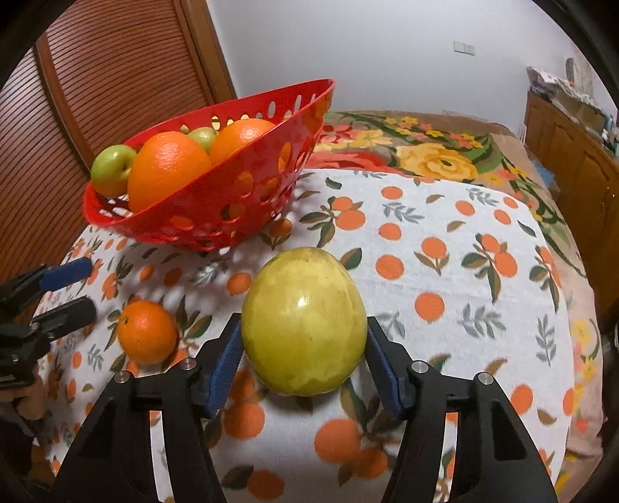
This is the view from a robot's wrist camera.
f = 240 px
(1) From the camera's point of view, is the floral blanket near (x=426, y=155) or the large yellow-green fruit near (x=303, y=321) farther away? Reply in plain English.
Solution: That's the floral blanket.
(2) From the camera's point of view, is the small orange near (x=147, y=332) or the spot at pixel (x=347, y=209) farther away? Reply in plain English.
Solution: That's the spot at pixel (x=347, y=209).
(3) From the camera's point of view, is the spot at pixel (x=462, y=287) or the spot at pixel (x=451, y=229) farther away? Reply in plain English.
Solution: That's the spot at pixel (x=451, y=229).
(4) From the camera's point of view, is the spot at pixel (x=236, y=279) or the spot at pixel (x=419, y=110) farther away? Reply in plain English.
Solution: That's the spot at pixel (x=419, y=110).
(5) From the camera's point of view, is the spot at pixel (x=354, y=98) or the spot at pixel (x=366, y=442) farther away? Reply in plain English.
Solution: That's the spot at pixel (x=354, y=98).
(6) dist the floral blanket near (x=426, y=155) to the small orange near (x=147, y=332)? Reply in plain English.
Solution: 926 millimeters
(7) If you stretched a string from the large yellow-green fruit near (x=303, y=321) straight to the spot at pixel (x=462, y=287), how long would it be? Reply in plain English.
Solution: About 121 millimeters.
